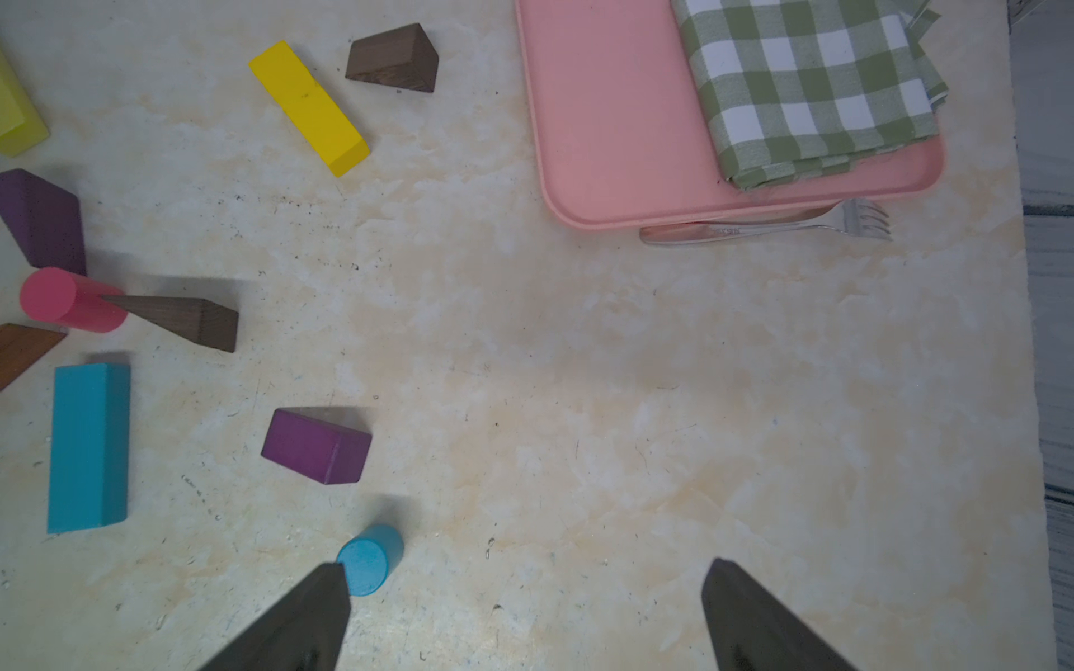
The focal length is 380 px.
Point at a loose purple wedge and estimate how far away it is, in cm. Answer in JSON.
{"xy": [317, 445], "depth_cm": 22.2}
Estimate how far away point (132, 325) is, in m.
0.24
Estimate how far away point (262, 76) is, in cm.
25.5
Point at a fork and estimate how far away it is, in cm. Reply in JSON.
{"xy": [773, 227], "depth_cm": 27.1}
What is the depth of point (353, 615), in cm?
22.9
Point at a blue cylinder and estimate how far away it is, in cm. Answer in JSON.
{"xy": [370, 560], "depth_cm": 20.6}
